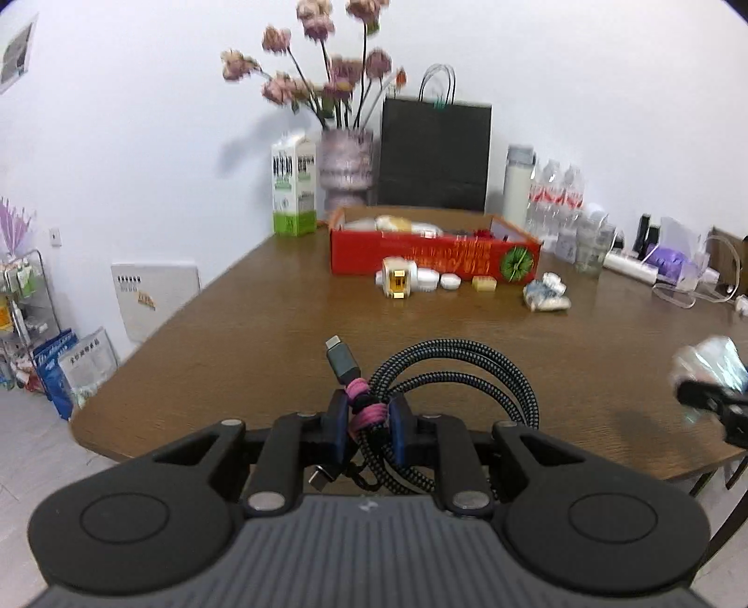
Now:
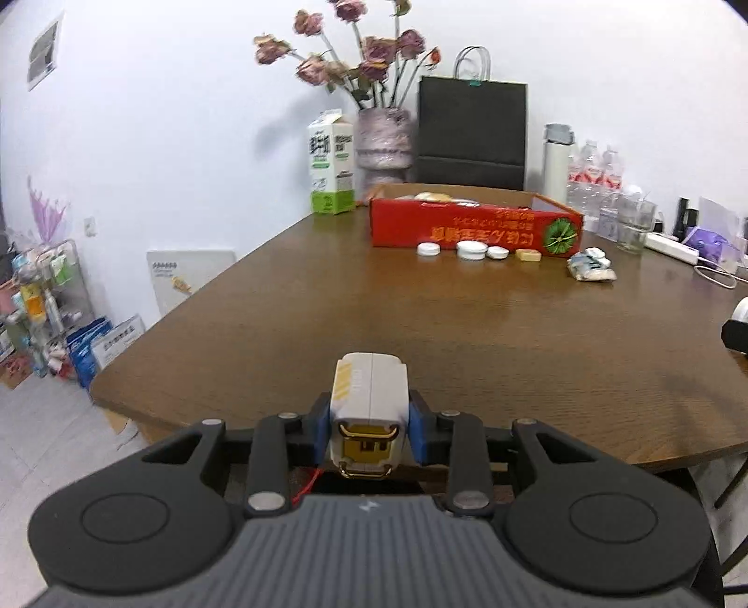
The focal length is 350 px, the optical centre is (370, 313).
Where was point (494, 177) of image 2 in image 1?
[455, 198]
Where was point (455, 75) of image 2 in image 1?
[419, 97]
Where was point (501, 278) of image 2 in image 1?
[457, 306]
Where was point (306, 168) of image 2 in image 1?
[269, 187]
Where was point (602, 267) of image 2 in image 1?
[557, 295]
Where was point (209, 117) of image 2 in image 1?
[175, 130]
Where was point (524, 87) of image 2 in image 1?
[488, 109]
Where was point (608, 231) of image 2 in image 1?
[567, 252]
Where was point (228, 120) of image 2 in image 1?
[193, 135]
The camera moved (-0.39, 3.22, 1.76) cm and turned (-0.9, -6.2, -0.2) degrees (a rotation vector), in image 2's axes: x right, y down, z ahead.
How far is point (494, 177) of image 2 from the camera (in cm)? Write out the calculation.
In image 1: (455, 198)
Lens distortion: too large to triangulate
Estimated depth ≈ 72.1 cm
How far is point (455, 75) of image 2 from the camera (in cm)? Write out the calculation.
In image 1: (419, 97)
Lens distortion: too large to triangulate
Estimated depth ≈ 69.8 cm
